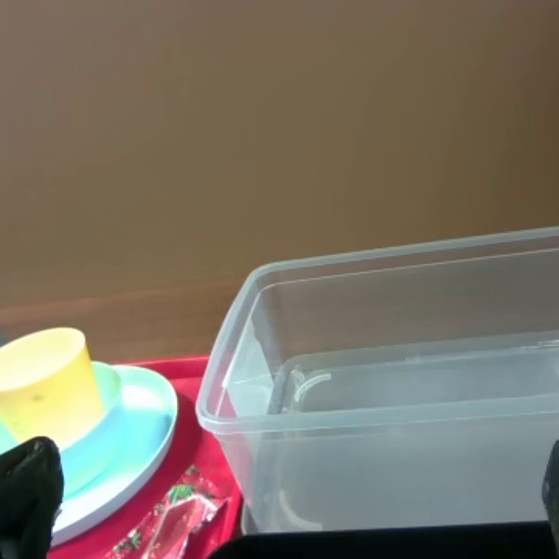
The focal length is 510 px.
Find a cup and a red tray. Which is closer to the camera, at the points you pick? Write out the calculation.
Cup: at (33, 378), depth ≈ 33.3 cm
Red tray: at (194, 449), depth ≈ 37.1 cm
Compare the depths: 33.3 < 37.1
Answer: cup
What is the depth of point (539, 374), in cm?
37.7
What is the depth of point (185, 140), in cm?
58.7
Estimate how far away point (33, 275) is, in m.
0.691
